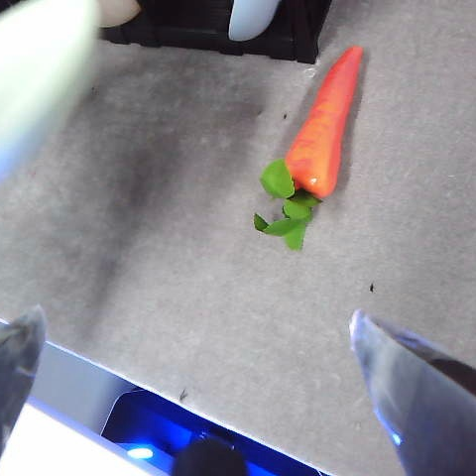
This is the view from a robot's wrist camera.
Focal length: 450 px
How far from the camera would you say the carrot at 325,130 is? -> 34.2 centimeters.
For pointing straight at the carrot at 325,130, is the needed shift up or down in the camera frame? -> Up.
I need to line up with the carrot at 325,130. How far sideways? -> Right by 9.5 centimeters.
